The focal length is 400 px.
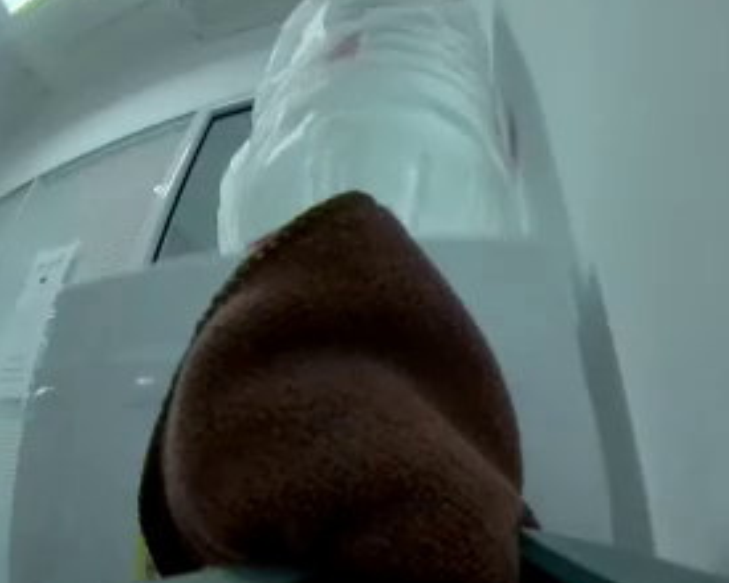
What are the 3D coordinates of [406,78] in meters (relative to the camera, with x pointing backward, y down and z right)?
(-0.300, -0.169, 0.027)

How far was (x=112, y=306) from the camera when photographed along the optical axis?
0.19 metres

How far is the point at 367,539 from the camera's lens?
7.0cm

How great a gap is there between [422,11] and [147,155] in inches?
70.71

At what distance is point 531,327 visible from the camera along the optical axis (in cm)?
14.2

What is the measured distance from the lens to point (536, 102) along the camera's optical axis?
0.743 feet

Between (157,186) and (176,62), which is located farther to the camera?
(176,62)

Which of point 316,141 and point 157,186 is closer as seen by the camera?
point 316,141

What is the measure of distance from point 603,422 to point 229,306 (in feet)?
0.41

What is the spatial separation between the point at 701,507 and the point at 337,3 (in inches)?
19.73

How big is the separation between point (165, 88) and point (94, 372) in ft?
7.80

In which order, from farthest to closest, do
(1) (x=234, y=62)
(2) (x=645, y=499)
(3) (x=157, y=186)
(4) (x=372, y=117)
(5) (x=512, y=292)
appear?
(1) (x=234, y=62)
(3) (x=157, y=186)
(4) (x=372, y=117)
(5) (x=512, y=292)
(2) (x=645, y=499)

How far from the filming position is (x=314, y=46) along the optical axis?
353 mm

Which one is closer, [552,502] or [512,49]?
[552,502]

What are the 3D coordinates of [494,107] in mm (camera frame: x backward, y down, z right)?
(-332, -168, 109)

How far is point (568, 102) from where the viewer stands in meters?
0.16

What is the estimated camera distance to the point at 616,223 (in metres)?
0.12

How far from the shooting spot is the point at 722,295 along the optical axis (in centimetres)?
5.9

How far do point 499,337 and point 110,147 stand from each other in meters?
2.38

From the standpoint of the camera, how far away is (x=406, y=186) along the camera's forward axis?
0.841 feet

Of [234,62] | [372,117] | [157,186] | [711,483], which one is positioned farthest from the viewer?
[234,62]

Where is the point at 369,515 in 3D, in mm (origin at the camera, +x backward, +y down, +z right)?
(-71, 43, 0)

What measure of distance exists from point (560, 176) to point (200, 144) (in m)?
1.83
